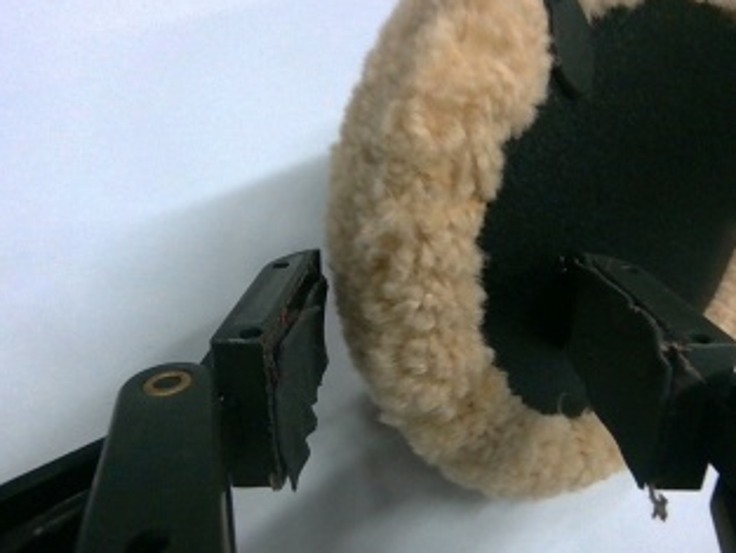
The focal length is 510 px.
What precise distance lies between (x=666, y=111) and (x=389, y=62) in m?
0.079

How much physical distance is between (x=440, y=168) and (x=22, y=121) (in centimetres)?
14.1

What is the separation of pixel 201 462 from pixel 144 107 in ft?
0.500

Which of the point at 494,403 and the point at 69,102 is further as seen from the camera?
the point at 69,102

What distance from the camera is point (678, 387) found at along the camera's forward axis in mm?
68

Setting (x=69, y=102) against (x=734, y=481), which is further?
(x=69, y=102)

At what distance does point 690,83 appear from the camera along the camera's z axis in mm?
120

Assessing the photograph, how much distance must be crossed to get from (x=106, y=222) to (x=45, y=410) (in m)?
0.054

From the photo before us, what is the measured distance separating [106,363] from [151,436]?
7.8 centimetres

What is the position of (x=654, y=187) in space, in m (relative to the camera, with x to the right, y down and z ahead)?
(0.070, -0.022, 0.119)

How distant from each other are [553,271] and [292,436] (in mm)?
58

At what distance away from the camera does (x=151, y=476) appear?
55 mm

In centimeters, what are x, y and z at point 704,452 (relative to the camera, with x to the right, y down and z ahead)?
(4.9, 2.6, 7.1)

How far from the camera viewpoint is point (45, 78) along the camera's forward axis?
174 millimetres

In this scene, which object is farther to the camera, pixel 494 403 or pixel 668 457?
pixel 494 403

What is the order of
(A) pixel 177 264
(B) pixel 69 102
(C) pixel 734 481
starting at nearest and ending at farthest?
(C) pixel 734 481
(A) pixel 177 264
(B) pixel 69 102

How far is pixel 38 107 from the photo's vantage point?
0.167 metres

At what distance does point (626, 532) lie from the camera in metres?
0.128

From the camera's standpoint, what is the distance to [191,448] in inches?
2.31

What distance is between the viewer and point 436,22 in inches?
3.03

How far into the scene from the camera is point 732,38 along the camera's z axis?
121mm

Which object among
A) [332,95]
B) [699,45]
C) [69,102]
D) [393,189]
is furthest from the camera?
[332,95]

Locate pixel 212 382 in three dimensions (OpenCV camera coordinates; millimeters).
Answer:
(-21, 15, 72)
